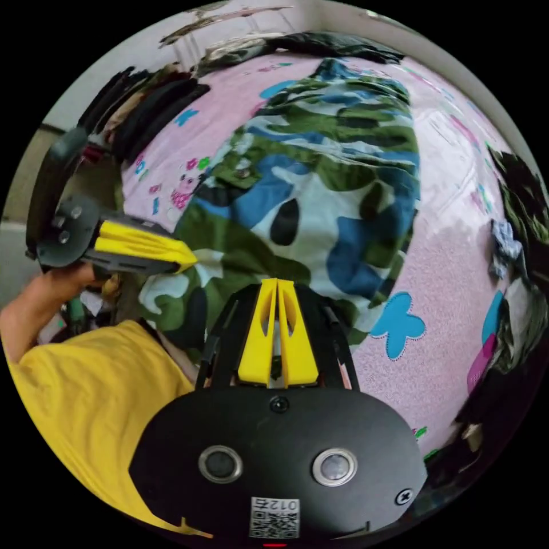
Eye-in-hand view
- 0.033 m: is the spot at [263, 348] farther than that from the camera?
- Yes.
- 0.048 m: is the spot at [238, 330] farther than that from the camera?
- Yes.
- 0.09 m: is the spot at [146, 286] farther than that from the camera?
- Yes.
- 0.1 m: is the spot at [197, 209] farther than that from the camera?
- Yes.
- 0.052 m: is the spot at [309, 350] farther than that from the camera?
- Yes.
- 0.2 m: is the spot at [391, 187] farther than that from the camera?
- No.
